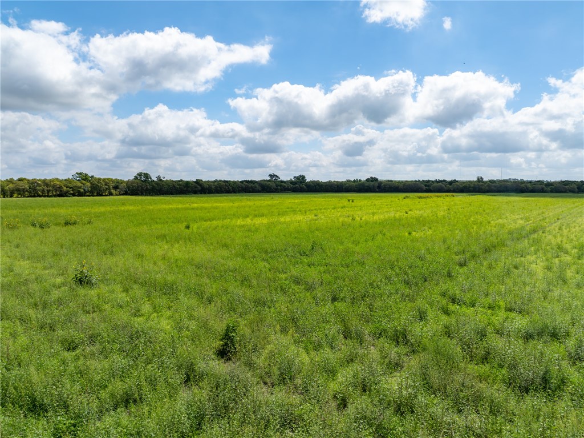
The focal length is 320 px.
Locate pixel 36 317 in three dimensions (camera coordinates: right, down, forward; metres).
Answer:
(-6.84, 2.63, 8.59)

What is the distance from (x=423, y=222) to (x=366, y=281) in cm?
1939

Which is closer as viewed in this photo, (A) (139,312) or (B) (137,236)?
(A) (139,312)

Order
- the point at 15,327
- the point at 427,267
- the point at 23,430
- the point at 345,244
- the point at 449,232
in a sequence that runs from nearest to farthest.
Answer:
the point at 23,430
the point at 15,327
the point at 427,267
the point at 345,244
the point at 449,232

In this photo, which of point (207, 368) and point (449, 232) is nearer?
point (207, 368)

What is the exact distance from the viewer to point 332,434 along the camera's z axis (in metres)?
4.54

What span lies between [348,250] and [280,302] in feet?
25.2

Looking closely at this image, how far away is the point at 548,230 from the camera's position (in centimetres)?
2444

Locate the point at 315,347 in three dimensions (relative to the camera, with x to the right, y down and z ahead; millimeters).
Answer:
(510, 2835, 7086)

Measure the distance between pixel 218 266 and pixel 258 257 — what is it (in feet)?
8.31

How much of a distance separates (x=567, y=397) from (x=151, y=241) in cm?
2047

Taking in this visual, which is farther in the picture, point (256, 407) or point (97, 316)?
point (97, 316)

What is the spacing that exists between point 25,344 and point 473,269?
1446 cm

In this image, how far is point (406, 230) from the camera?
77.5 ft

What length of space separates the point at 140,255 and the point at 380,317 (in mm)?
13045

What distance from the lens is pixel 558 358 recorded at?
20.2 feet

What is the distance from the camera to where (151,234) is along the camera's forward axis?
23.0 m

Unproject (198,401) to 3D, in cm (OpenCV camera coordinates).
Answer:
(-153, 297, 523)

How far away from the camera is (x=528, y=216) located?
35781 mm

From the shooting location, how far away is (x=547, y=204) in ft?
189

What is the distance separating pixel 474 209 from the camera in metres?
44.0

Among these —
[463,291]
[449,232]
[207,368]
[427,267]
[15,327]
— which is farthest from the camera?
[449,232]

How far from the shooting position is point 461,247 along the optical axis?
1705 cm
